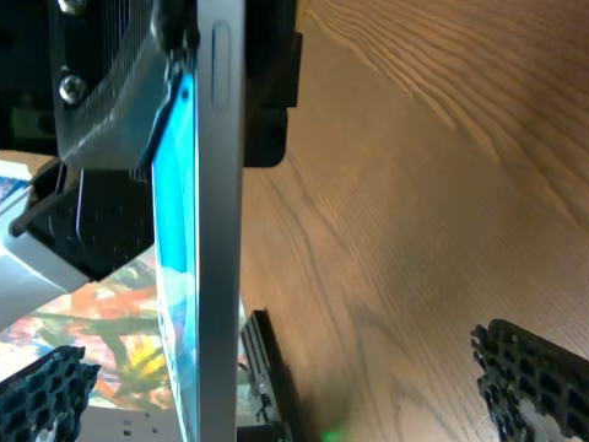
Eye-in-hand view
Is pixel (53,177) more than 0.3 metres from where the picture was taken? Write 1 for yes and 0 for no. 0
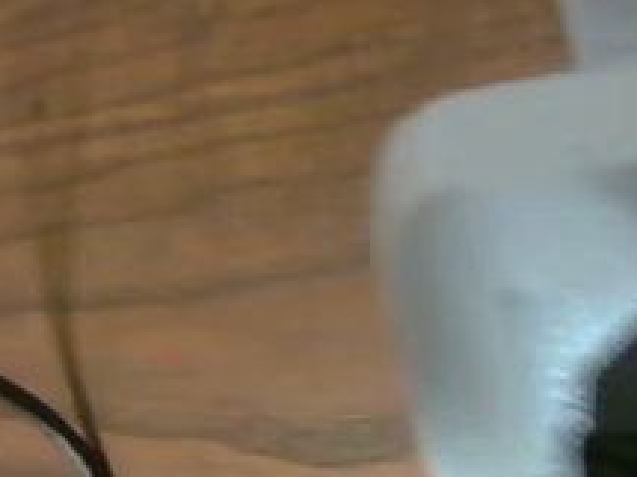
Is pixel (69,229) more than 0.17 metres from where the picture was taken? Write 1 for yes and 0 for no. 1
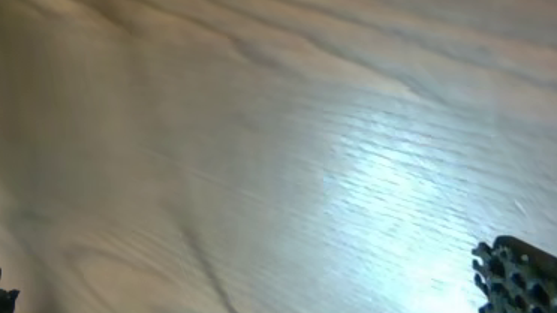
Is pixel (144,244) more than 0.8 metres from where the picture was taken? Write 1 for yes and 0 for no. 0
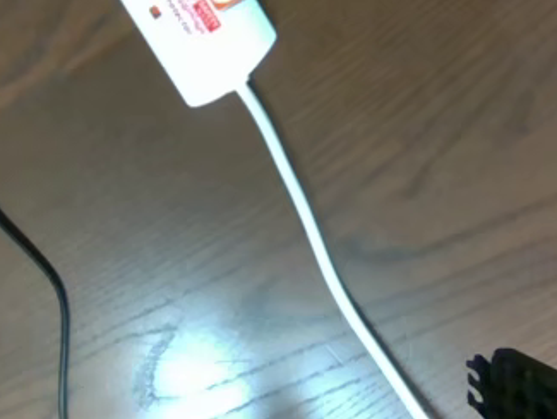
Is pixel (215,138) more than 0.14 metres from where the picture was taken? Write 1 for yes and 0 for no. 1
